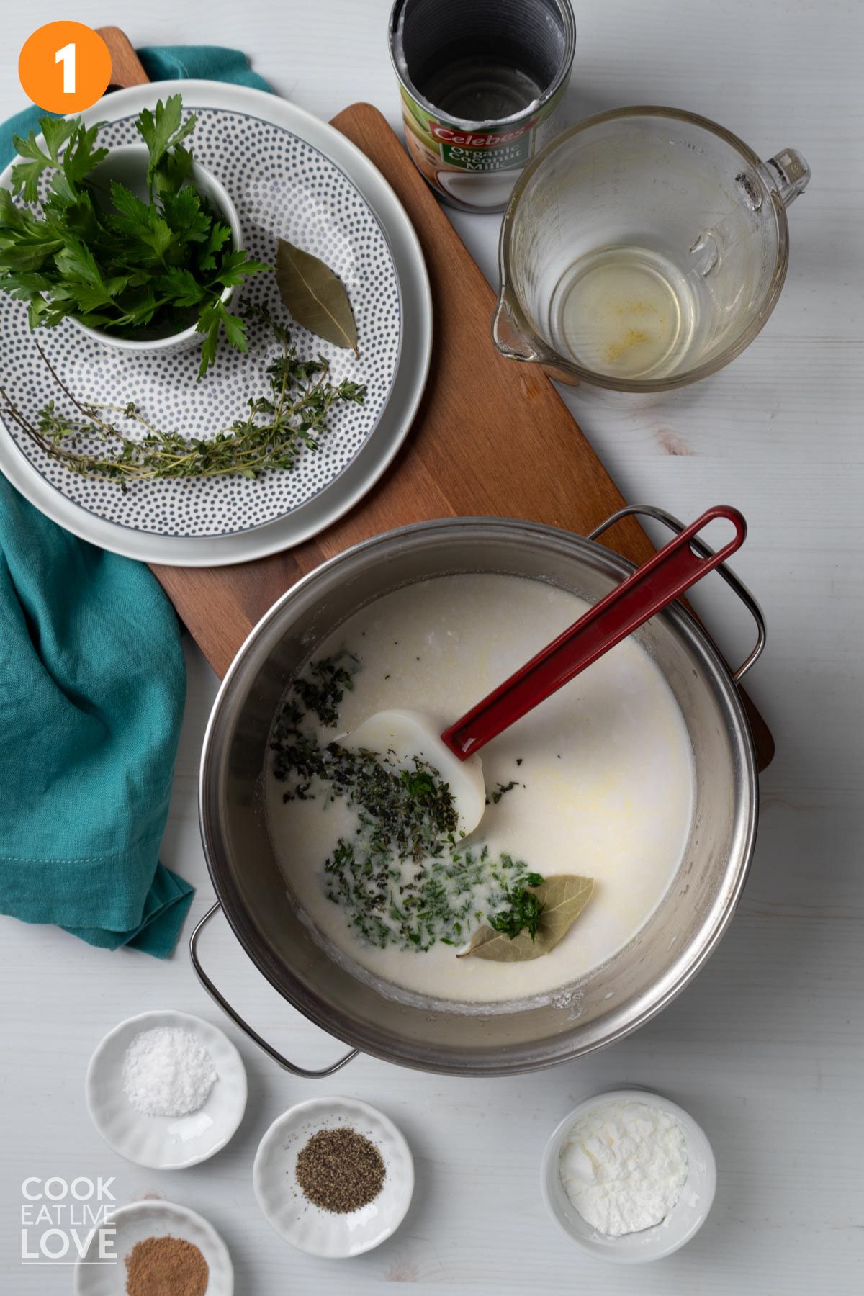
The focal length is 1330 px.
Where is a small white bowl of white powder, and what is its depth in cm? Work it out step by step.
Position in the image: (628, 1176)
Opposite edges: (564, 1119), (693, 1234)
Span in pixels = √((693 - 564)² + (1234 - 1119)²) = 173 px
True span ≈ 7.8 cm
Depth = focal length × true span / span in pixels = 1330 × 7.8 / 173 = 60.0 cm
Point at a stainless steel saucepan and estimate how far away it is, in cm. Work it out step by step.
Position in the image: (443, 1024)
Opposite edges: (214, 880), (750, 736)
Span in pixels = √((750 - 214)² + (880 - 736)²) = 555 px
True span ≈ 22.7 cm
Depth = focal length × true span / span in pixels = 1330 × 22.7 / 555 = 54.4 cm
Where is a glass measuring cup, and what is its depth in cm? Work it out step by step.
Position in the image: (643, 250)
Opposite edges: (495, 343), (798, 155)
Span in pixels = √((798 - 495)² + (343 - 155)²) = 357 px
True span ≈ 15.4 cm
Depth = focal length × true span / span in pixels = 1330 × 15.4 / 357 = 57.4 cm
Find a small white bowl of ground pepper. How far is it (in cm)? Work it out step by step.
Position in the image: (333, 1177)
Opposite edges: (279, 1117), (389, 1235)
Span in pixels = √((389 - 279)² + (1235 - 1117)²) = 161 px
True span ≈ 7.4 cm
Depth = focal length × true span / span in pixels = 1330 × 7.4 / 161 = 61.1 cm
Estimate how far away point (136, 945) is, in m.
0.62
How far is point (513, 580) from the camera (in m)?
0.58
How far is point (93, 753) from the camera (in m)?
0.60
